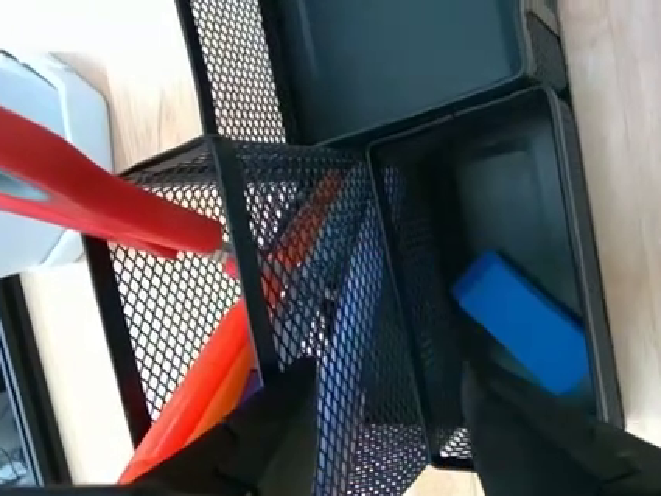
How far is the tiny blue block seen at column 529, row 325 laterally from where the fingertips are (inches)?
That's 2.0 inches to the right.

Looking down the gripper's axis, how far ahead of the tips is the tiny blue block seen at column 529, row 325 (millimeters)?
49 millimeters from the fingertips.

